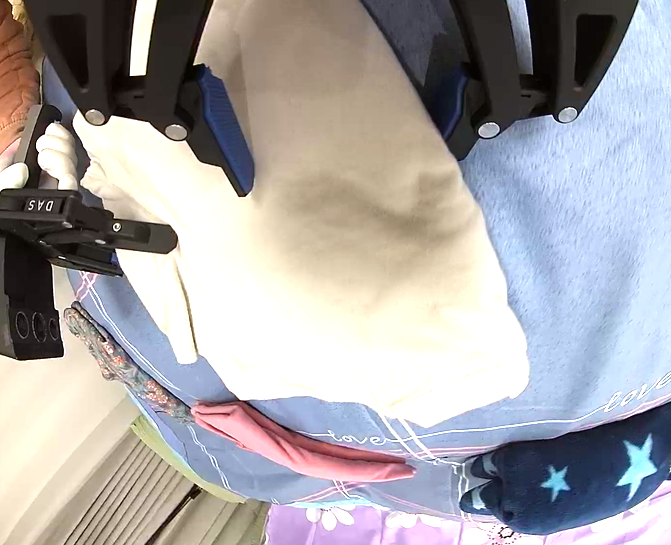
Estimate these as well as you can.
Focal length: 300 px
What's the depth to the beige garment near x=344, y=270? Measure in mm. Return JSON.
{"estimate_mm": 116}

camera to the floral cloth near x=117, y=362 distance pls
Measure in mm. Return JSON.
{"estimate_mm": 346}

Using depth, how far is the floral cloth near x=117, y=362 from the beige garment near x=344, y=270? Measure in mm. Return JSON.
{"estimate_mm": 427}

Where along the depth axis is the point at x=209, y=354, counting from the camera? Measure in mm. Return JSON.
{"estimate_mm": 198}

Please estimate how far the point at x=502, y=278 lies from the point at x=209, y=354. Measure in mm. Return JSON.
{"estimate_mm": 191}

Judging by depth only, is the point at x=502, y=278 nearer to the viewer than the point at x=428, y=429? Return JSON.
{"estimate": true}

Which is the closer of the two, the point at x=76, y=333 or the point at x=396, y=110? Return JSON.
{"estimate": "point at x=396, y=110"}

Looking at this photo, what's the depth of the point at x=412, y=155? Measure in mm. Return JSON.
{"estimate_mm": 88}

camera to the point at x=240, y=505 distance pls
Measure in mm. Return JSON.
{"estimate_mm": 1023}

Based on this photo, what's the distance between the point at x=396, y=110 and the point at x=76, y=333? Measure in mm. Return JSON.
{"estimate_mm": 630}

